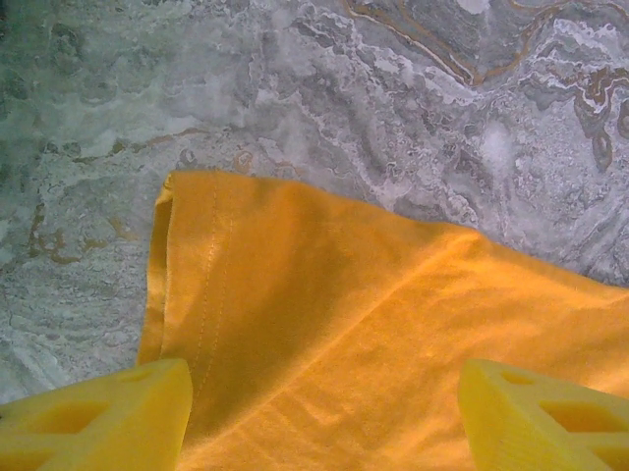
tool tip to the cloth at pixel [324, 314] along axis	5 cm
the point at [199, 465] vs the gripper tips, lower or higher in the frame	lower
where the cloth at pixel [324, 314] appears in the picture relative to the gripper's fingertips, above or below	above
